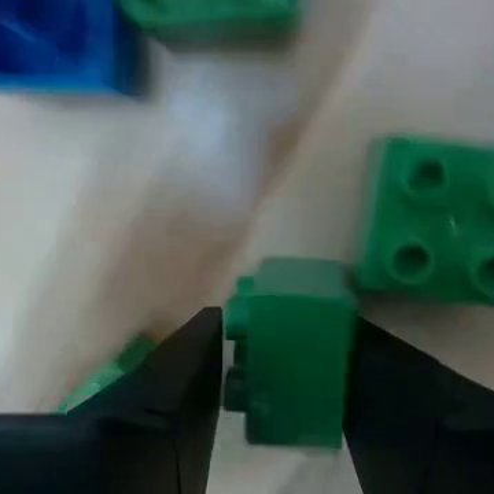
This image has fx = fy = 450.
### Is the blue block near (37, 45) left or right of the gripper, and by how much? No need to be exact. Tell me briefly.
Best guess: 5 centimeters to the left.

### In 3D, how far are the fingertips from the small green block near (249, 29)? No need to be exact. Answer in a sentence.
The small green block near (249, 29) is 7 centimeters away.

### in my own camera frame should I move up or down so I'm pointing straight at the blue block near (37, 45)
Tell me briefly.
Up, toward the blue block near (37, 45).

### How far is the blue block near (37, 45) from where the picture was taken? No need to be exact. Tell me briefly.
Roughly 9 centimeters from the viewpoint.

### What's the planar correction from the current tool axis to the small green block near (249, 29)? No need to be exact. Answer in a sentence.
The in-plane displacement from the gripper axis to the small green block near (249, 29) amounts to 1 centimeter to the left and 7 centimeters up.

